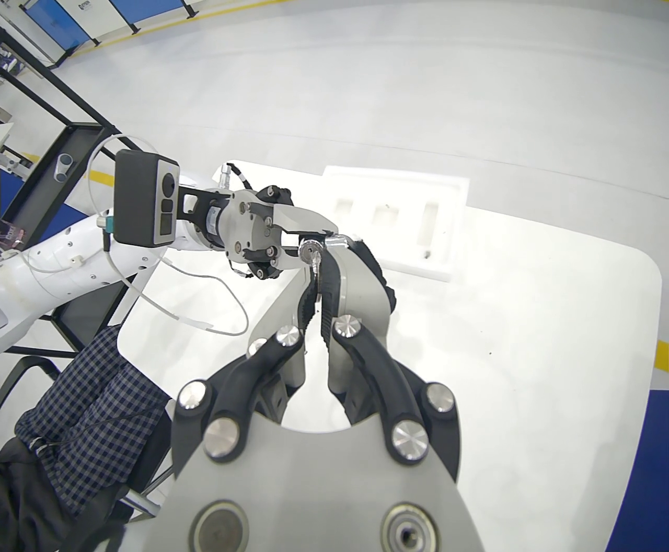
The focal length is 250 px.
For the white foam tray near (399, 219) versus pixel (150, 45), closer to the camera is the white foam tray near (399, 219).
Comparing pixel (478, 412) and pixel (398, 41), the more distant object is pixel (398, 41).
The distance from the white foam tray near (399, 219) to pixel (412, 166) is 0.95 m.
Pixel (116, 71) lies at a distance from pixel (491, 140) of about 4.72 m.
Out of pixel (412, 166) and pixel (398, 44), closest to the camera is pixel (412, 166).
